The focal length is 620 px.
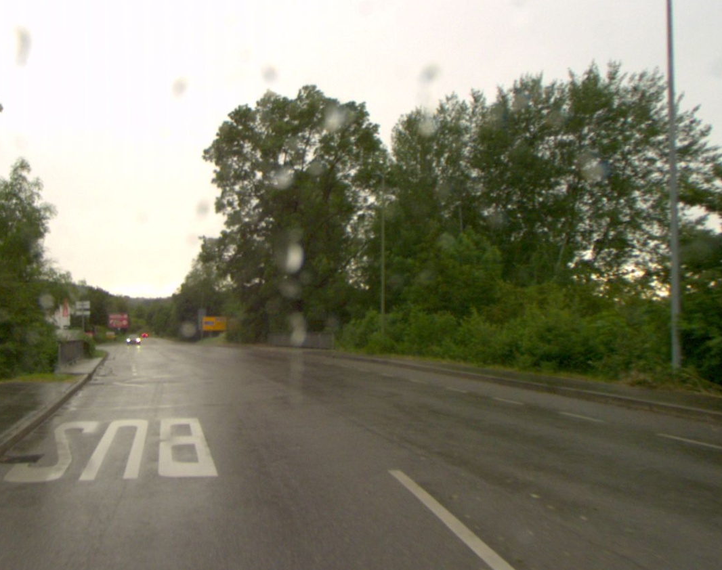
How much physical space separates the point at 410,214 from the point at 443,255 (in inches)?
784

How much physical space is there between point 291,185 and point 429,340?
20664 mm

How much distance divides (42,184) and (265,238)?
35721 mm

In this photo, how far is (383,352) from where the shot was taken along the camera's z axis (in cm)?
2820

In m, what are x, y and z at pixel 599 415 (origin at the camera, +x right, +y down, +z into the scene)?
(3.82, 2.30, 11.95)

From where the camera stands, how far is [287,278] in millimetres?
46797

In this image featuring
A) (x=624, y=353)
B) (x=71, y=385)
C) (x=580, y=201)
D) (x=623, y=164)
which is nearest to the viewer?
(x=71, y=385)

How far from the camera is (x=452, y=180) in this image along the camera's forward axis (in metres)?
45.9

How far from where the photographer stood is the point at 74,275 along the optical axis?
21.5 metres

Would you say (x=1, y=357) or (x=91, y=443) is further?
(x=1, y=357)

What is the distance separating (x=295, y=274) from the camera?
47796mm

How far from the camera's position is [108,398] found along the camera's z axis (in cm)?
1311

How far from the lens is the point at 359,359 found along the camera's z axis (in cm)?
2516

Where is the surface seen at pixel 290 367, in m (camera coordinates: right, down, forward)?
(-2.73, 3.03, 22.52)

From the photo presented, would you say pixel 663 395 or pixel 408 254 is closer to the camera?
pixel 663 395

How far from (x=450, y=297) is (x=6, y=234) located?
18.4m

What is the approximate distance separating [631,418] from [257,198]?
44340 mm

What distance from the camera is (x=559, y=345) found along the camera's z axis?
709 inches

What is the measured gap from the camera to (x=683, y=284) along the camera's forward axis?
1560 centimetres

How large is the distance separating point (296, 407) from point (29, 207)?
1262 centimetres

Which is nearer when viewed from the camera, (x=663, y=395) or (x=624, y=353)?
(x=663, y=395)

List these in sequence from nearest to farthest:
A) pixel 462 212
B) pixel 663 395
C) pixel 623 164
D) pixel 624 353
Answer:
pixel 663 395 → pixel 624 353 → pixel 623 164 → pixel 462 212

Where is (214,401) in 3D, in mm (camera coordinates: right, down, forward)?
(-3267, 2535, 13068)
